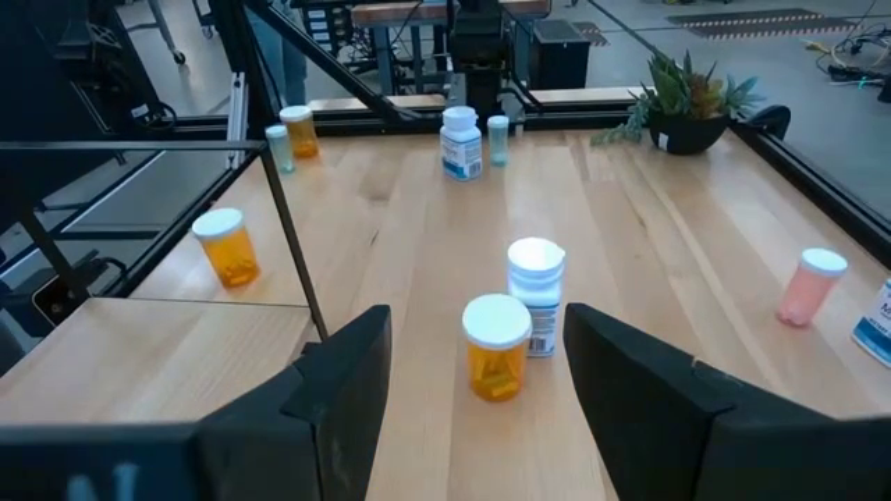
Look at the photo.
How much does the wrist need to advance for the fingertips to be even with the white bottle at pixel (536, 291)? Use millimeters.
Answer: Approx. 188mm
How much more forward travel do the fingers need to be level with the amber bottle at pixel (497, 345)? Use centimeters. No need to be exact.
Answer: Approx. 15cm
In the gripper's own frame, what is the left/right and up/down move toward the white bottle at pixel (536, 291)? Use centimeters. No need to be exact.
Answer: Right: 5cm, then down: 8cm
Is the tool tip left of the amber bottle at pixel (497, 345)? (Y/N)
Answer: Y
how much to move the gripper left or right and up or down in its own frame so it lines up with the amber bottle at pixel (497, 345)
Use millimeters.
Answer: Right: 21mm, then down: 98mm
